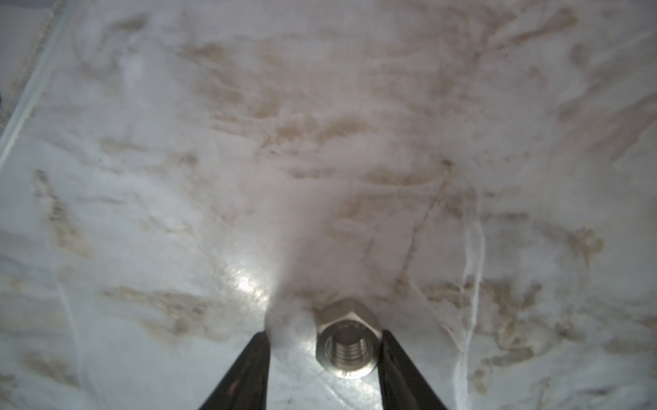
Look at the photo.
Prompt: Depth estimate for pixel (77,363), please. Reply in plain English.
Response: I'd estimate 10.7 cm.

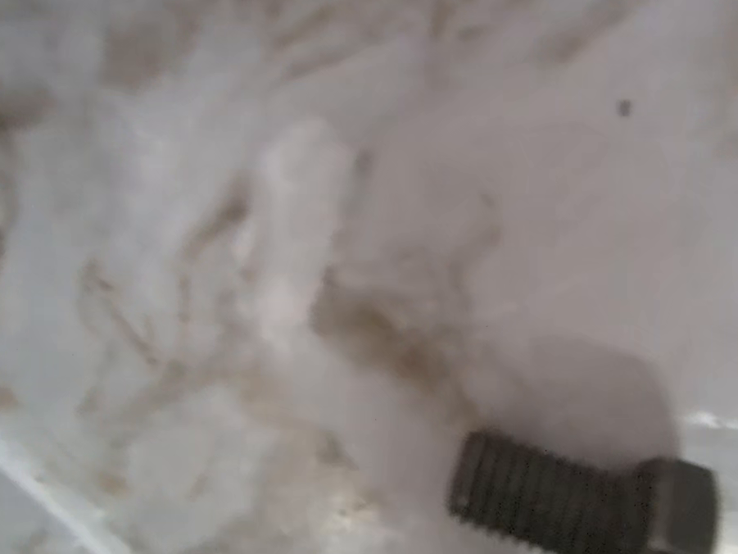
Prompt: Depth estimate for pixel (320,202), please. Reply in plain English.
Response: I'd estimate 8.1 cm.

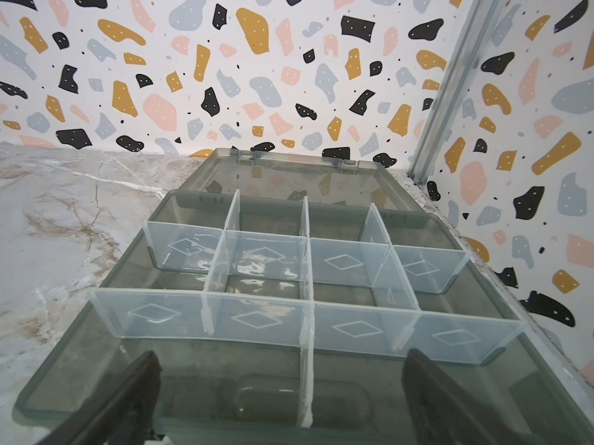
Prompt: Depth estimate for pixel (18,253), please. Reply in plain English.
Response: I'd estimate 23.5 cm.

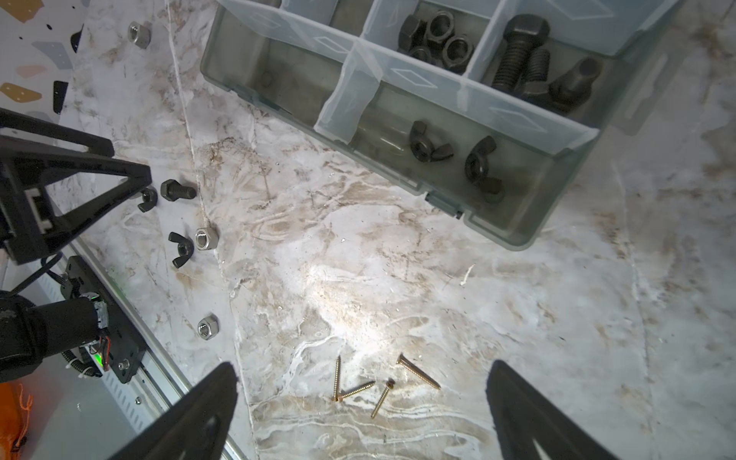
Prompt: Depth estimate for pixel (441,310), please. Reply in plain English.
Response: I'd estimate 21.3 cm.

